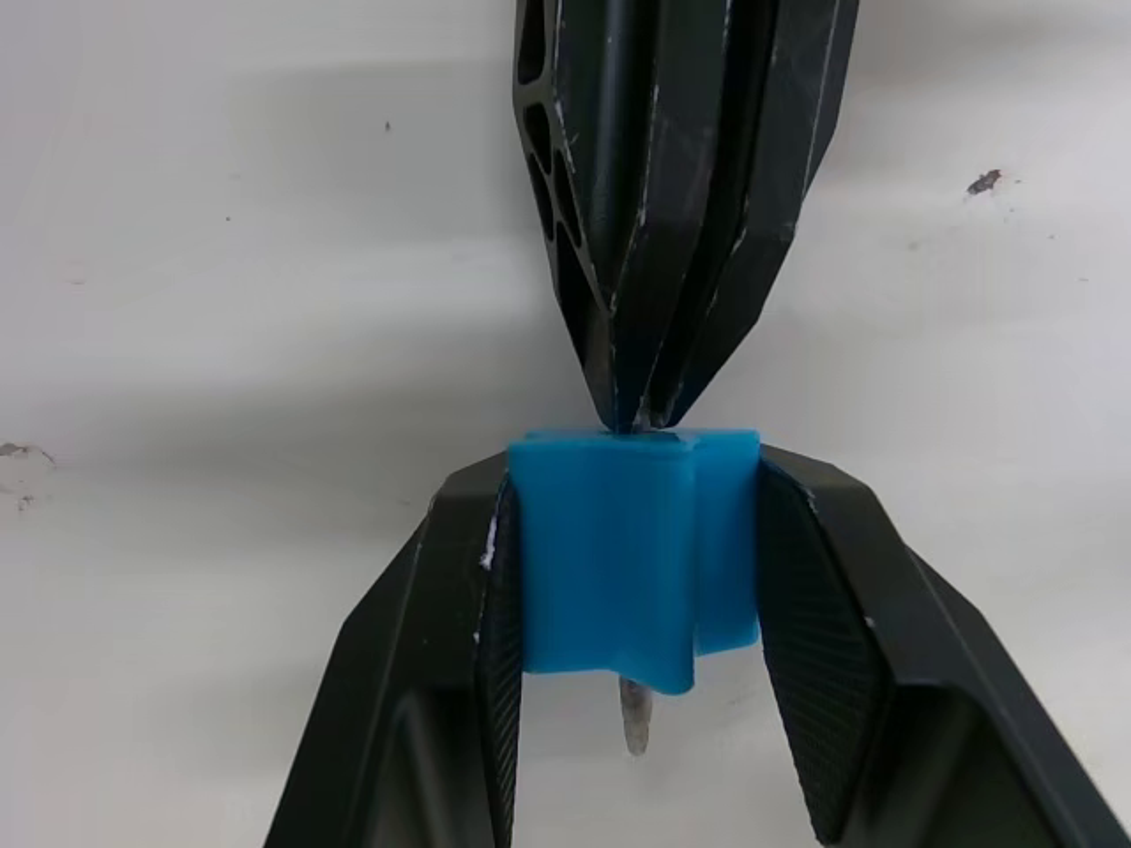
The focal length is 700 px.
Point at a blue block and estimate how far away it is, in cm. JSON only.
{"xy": [638, 522], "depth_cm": 7.9}
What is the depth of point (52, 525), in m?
0.10
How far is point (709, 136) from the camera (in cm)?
7.1
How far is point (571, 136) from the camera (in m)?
0.07
